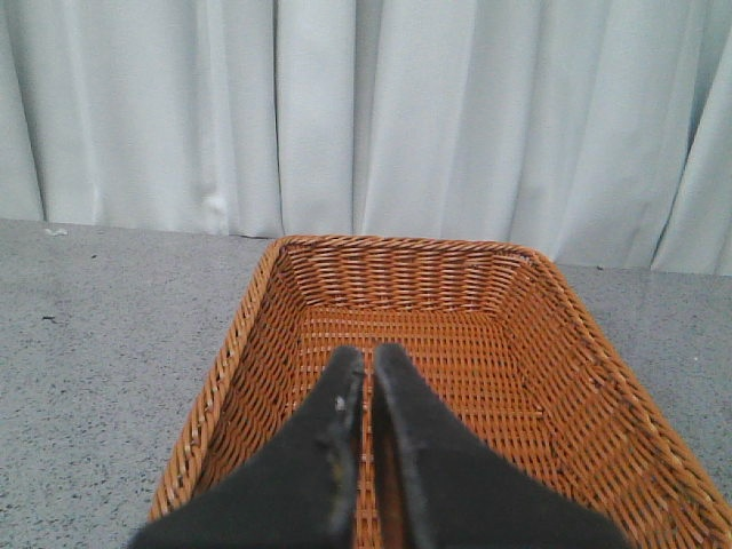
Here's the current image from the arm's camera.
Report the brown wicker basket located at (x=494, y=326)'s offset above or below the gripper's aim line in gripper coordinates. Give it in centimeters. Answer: down 16 cm
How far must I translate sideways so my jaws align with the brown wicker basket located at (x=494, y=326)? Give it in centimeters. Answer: right 11 cm
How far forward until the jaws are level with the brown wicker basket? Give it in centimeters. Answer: 33 cm
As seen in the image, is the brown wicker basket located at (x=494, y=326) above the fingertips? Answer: yes
